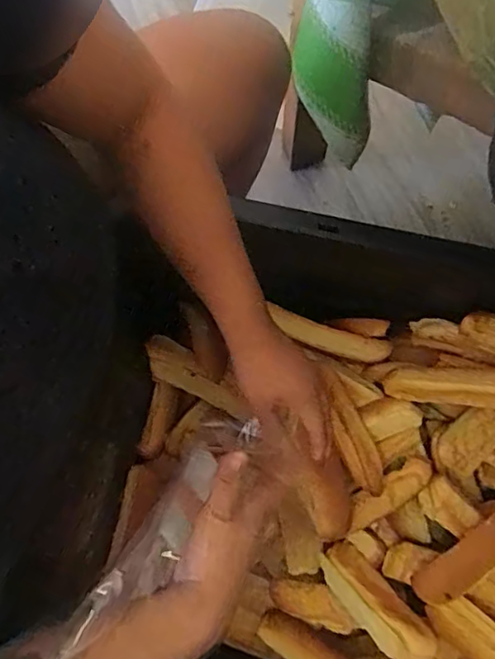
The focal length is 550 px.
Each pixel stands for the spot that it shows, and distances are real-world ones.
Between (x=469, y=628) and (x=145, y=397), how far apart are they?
0.397 metres

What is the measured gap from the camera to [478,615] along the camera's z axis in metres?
0.531

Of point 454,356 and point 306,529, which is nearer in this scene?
point 454,356

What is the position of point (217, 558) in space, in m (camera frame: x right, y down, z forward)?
(-0.020, 0.155, 0.386)

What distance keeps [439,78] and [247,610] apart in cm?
59.9

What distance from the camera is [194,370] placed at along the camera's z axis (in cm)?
60.6

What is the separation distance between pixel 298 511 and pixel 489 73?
1.593 ft

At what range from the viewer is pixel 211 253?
15.76 inches

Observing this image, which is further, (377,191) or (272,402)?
(377,191)

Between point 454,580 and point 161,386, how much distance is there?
0.357 metres

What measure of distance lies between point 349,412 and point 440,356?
4.27 inches

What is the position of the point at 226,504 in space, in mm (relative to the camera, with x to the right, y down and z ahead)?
(-15, 123, 399)

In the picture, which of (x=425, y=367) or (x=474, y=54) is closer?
(x=474, y=54)

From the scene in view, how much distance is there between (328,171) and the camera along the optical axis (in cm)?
87.7

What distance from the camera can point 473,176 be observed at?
32.88 inches

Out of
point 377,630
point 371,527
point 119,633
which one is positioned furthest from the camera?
point 371,527

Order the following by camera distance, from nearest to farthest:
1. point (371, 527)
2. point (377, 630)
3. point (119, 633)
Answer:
point (119, 633), point (377, 630), point (371, 527)

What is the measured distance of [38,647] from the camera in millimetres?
341

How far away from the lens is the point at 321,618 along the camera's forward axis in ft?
1.920

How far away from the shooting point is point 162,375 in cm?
62.2

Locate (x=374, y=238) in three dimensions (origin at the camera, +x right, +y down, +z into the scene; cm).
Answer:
(10.9, -7.9, 47.2)

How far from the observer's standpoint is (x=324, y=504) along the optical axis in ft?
1.960

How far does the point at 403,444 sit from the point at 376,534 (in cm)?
9.9
